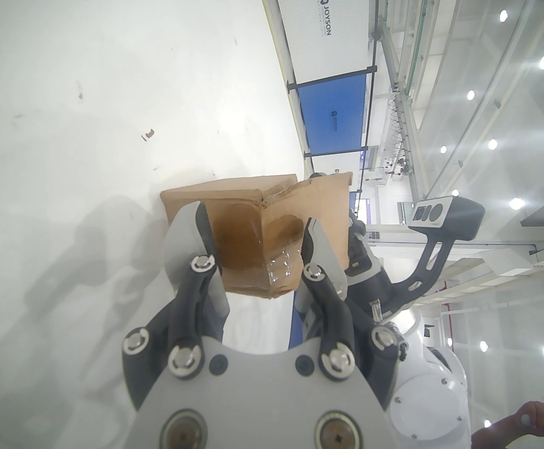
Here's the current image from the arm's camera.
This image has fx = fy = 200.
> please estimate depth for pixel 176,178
Its depth is about 16cm.
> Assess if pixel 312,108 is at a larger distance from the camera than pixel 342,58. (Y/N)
Y
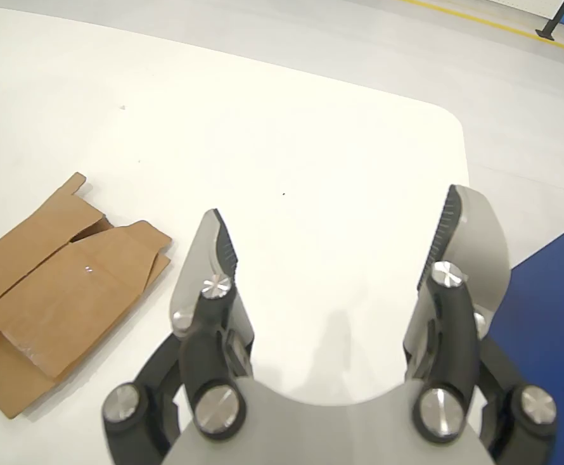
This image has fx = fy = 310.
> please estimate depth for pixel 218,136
Its depth is about 39cm.
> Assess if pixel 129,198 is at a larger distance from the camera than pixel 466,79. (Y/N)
N
